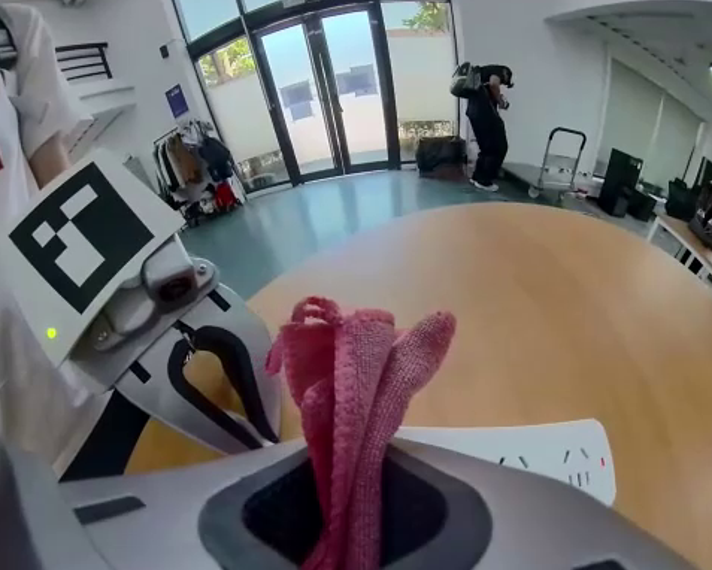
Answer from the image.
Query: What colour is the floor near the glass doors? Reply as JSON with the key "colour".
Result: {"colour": "teal"}
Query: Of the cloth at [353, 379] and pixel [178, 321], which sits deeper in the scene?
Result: Pixel [178, 321] is further.
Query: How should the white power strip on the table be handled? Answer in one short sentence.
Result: Hold it by its casing and keep anything metal or wet away from the sockets.
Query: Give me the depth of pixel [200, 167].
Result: I'd estimate 2927 mm.
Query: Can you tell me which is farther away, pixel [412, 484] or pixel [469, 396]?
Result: Pixel [469, 396], it's more distant.
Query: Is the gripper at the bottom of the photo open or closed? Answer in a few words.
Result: Closed, on a cloth item
